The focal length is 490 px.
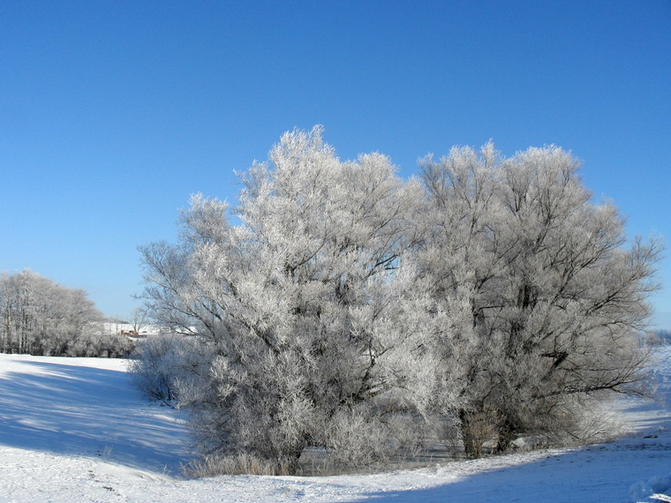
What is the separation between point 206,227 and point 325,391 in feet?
22.9

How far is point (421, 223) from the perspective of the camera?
61.1ft

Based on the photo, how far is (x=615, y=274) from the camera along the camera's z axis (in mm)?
17704

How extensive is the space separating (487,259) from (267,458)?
1047cm

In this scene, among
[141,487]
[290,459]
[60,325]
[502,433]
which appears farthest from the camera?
[60,325]

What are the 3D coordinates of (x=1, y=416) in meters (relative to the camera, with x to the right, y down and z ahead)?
(-14.32, 7.09, 20.76)

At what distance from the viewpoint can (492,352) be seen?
1728 cm

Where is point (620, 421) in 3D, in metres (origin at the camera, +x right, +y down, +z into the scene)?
(10.88, 6.50, 18.74)

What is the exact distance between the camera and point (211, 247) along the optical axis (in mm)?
15410

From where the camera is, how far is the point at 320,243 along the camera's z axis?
1612 cm

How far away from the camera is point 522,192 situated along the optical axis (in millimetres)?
19612

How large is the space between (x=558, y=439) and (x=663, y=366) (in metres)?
24.7

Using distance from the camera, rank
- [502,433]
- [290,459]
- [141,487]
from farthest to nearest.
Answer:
[502,433], [290,459], [141,487]

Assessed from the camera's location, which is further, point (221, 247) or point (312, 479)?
point (221, 247)

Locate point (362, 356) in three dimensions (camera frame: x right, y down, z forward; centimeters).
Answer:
(83, 326, 1508)

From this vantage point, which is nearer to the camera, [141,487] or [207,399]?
[141,487]

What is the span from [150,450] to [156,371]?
604 inches

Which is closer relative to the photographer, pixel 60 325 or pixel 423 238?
pixel 423 238

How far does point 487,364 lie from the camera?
17307 mm

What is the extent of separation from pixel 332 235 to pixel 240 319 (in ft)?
13.7

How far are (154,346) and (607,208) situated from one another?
89.8ft

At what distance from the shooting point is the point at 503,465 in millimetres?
12597

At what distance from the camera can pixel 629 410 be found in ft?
82.1
